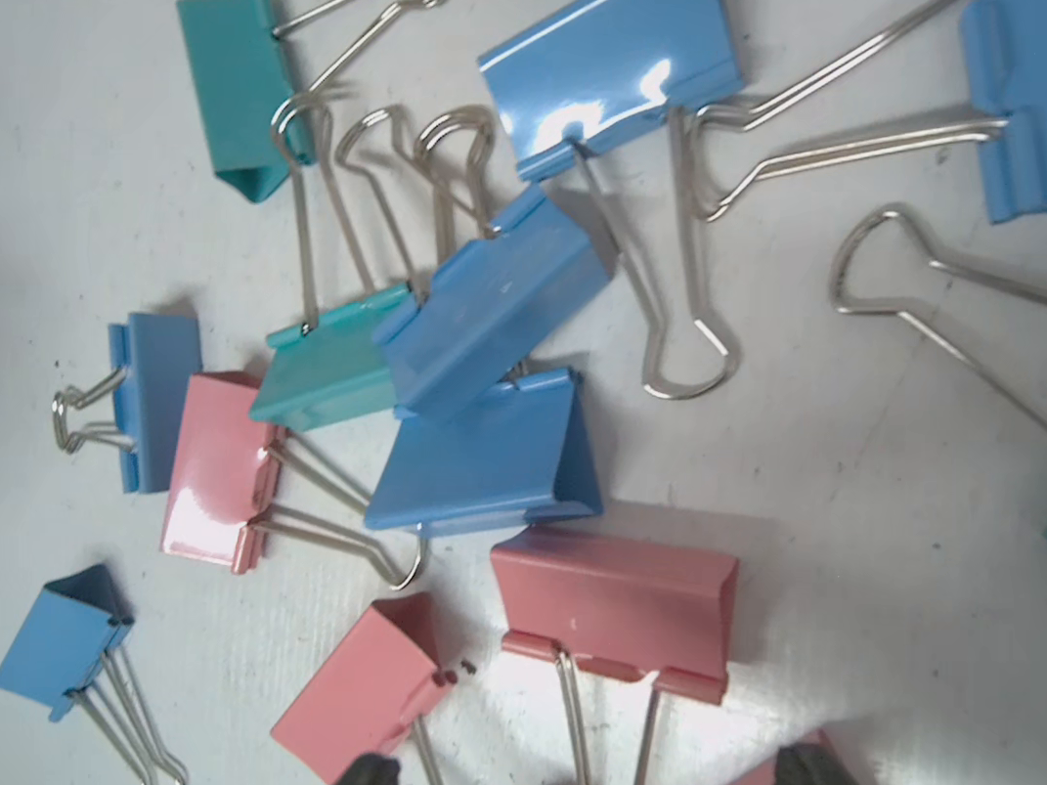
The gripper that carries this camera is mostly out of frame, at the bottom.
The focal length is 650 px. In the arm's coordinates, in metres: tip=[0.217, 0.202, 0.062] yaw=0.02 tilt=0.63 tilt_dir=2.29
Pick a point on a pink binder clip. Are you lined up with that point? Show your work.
Pink binder clip: pixel (235, 455)
Going straight down, the gripper lands at: (644, 678)
Gap right in the picture ≈ -0.112 m
Gap up in the picture ≈ 0.035 m
Picture right, in the arm's axes = (cos(yaw), sin(yaw)) = (cos(0.02), sin(0.02)) = (1.000, 0.020)
Picture up, in the arm's axes = (-sin(yaw), cos(yaw)) = (-0.020, 1.000)
Move = gap right × picture right + gap up × picture up = -0.112 × (1.000, 0.020) + 0.035 × (-0.020, 1.000) = (-0.113, 0.033) m
New position = tip + move = (0.217, 0.202) + (-0.113, 0.033) = (0.104, 0.235) m
Distance to move = √((-0.113)² + 0.033²) = 0.118 m
Lined up (within 0.02 m)? 0.118 ≥ 0.02, so no
